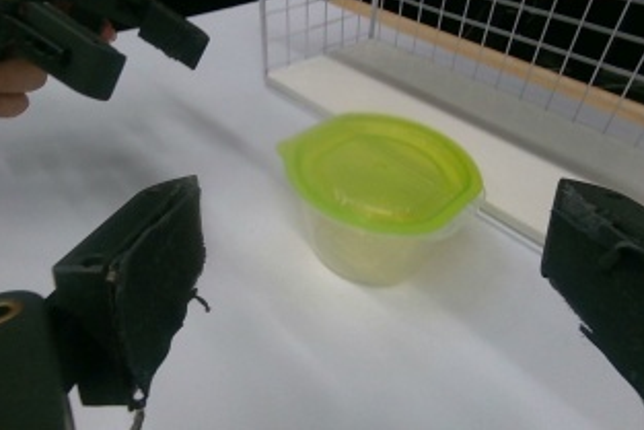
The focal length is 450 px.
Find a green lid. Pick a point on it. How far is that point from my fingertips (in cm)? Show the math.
Where the fingertips would meet: at (363, 208), depth ≈ 11.2 cm
Green lid: at (387, 177), depth ≈ 25.1 cm
Ahead = object depth - fingertip depth = 25.1 - 11.2 = 13.9 cm
Right of the fingertips ≈ 2.4 cm
Down from the fingertips ≈ -0.9 cm
Total distance = √(ahead² + right² + down²) = √(13.9² + 2.4² + (-0.9)²) = 14.1 cm
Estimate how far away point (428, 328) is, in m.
0.24
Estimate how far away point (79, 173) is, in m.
0.32
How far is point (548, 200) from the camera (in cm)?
30.6
